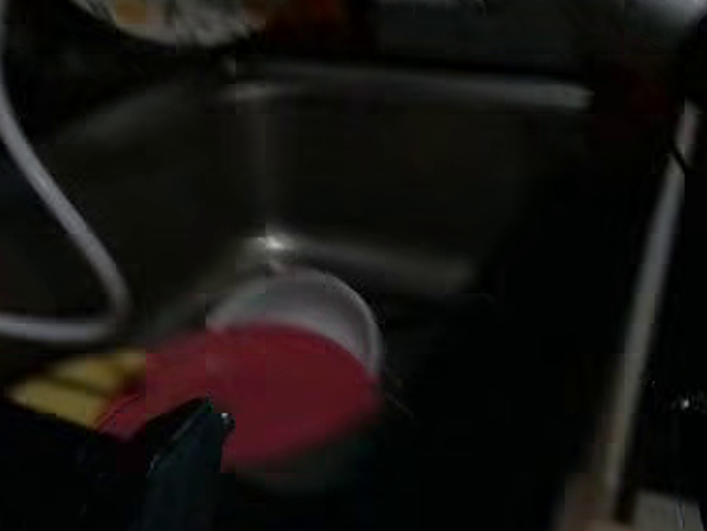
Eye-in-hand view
**Is the spot at pixel x=88, y=402 in excess of 400 mm from the lens?**
Yes

**Depth to the spot at pixel x=535, y=141, please.**
677 mm

**How far does the spot at pixel x=163, y=330 lie from the point of view of this shot?**
696 mm

**What depth would a depth sensor at the camera report for the spot at pixel x=348, y=371?**
581 mm

**the depth at the spot at pixel x=219, y=296?**
738 mm

**The spot at pixel x=365, y=359 or the spot at pixel x=591, y=19: which one is nearer the camera?**
The spot at pixel x=591, y=19

